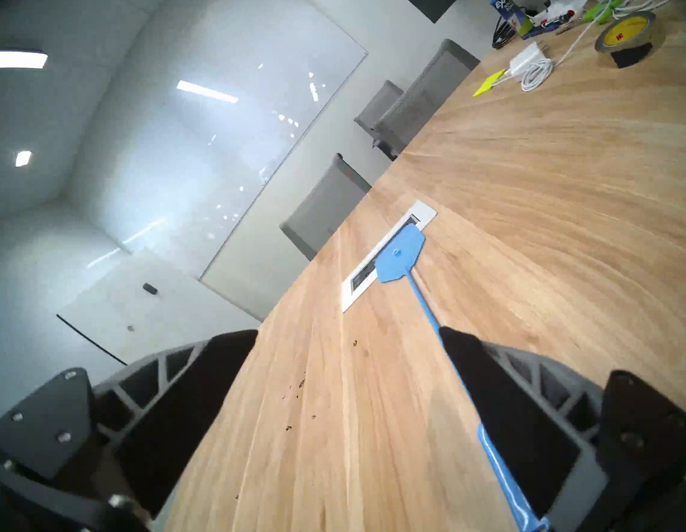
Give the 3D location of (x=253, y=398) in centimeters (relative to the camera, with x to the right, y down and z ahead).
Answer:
(-21.3, 31.5, 67.7)

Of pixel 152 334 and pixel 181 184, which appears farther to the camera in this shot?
pixel 181 184

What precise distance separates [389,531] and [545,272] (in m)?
0.244

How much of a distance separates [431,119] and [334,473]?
103.6cm

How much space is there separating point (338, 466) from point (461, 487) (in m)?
0.158

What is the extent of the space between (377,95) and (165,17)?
2122 mm

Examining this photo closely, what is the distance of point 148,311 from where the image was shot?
7.558 ft

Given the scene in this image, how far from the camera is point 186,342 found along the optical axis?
7.732 ft

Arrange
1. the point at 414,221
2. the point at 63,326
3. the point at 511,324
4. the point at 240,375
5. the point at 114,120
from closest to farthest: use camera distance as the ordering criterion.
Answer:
the point at 511,324, the point at 414,221, the point at 240,375, the point at 63,326, the point at 114,120

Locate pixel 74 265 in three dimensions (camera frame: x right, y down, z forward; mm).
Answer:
(-2533, 7, 2390)

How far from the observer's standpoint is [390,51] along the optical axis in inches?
86.77

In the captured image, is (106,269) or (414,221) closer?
(414,221)

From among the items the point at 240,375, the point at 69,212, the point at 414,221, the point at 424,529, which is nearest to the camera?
the point at 424,529

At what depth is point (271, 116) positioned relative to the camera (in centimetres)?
256.0

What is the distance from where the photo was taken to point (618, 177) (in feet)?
0.688

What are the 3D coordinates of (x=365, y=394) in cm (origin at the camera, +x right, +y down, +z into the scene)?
(2.6, 15.1, 33.8)

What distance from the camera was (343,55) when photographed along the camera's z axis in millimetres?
2362

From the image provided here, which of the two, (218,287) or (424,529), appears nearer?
(424,529)

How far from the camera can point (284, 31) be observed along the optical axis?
89.46 inches

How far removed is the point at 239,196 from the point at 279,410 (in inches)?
105.83

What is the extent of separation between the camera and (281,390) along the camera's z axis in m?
0.564

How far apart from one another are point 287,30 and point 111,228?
273.2 centimetres

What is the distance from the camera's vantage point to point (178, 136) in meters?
2.607
